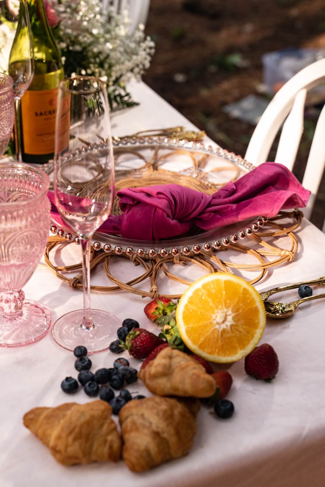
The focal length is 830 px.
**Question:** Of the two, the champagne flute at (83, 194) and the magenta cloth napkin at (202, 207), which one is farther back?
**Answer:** The magenta cloth napkin

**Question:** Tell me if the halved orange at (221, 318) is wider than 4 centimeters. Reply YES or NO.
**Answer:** YES

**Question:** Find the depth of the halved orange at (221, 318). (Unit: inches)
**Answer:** ~29.9 inches

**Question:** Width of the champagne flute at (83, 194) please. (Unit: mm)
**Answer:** ~51 millimeters

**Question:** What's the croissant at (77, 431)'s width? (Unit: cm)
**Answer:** ~5.0 centimeters

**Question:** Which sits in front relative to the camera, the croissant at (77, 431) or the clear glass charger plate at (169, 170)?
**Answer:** The croissant

